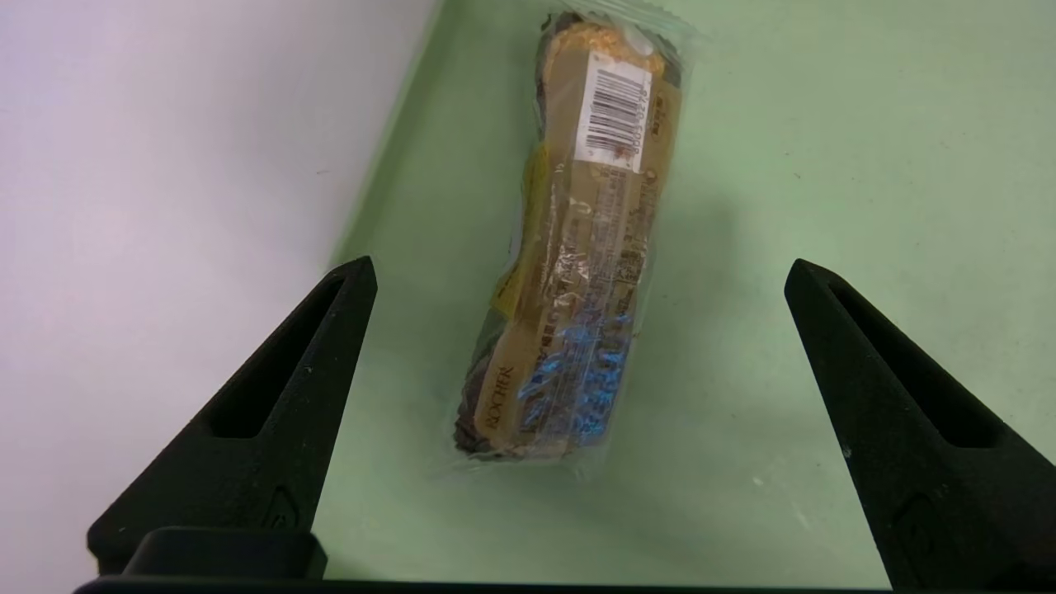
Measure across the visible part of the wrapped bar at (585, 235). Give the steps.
Physical span ≈ 3.2 cm
Opposite edges: (521, 222), (648, 249)
Apparent span = √((648 - 521)² + (249 - 222)²) = 130 px
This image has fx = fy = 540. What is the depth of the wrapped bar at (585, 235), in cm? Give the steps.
Depth = focal length × physical span / apparent span = 540 × 3.2 / 130 = 13.3 cm
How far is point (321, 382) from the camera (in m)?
0.090
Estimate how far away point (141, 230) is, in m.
0.176
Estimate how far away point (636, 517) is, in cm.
16.3
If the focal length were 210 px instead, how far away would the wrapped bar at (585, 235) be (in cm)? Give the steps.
Depth = focal length × physical span / apparent span = 210 × 3.2 / 130 = 5.2 cm
